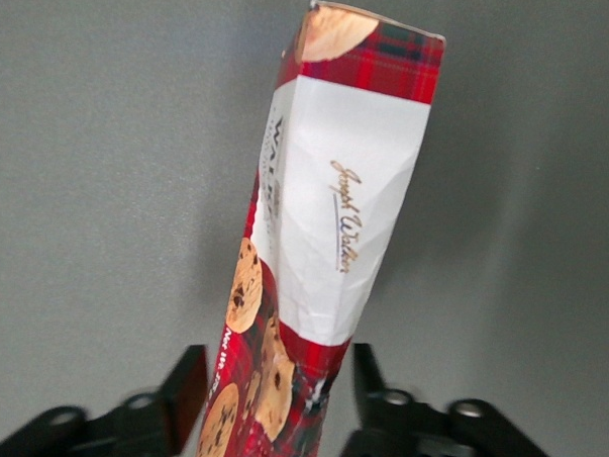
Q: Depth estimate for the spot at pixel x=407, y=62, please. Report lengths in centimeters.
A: 9.9 cm from the camera.
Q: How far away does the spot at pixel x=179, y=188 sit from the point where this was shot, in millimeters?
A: Roughly 183 mm.
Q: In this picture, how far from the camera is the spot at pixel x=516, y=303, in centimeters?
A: About 20.6 cm from the camera.
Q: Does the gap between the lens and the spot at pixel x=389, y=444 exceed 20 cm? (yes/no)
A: no
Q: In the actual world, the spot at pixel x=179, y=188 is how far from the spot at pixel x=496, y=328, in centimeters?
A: It comes to 17.8 cm.
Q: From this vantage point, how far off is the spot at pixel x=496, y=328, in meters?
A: 0.208 m from the camera.
